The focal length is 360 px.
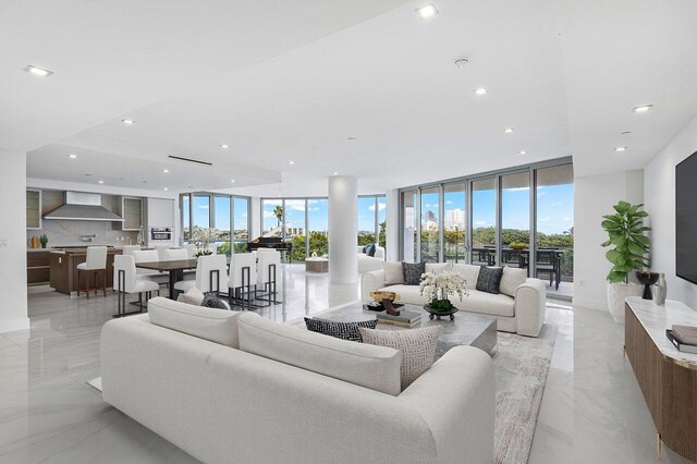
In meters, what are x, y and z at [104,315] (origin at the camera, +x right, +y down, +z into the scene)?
(-3.74, 1.27, 5.57)

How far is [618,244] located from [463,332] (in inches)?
127

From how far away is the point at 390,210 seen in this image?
11492 mm

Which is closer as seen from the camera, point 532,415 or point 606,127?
point 532,415

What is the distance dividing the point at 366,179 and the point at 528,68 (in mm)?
6495

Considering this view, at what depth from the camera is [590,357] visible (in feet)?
12.4

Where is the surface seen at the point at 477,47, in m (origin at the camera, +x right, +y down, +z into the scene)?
(0.95, -1.36, 2.68)

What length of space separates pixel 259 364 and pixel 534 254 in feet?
22.7

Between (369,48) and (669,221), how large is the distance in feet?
13.0

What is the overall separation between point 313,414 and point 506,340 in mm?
3575

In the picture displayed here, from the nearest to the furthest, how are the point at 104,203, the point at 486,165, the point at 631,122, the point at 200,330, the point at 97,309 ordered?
the point at 200,330 < the point at 631,122 < the point at 97,309 < the point at 486,165 < the point at 104,203

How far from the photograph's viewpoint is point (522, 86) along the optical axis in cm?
338

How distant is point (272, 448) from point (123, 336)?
1469mm

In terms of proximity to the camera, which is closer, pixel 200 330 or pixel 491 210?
pixel 200 330

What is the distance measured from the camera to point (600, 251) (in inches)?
238

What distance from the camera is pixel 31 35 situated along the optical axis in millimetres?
1959

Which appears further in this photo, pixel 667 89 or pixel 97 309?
pixel 97 309

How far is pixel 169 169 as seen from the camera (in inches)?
270

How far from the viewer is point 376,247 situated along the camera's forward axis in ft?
37.9

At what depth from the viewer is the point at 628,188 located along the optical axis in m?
5.75

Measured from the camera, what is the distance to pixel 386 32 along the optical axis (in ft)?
8.14

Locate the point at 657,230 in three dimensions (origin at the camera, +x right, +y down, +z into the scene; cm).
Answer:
(401, -2, 473)

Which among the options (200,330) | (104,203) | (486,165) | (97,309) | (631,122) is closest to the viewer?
(200,330)
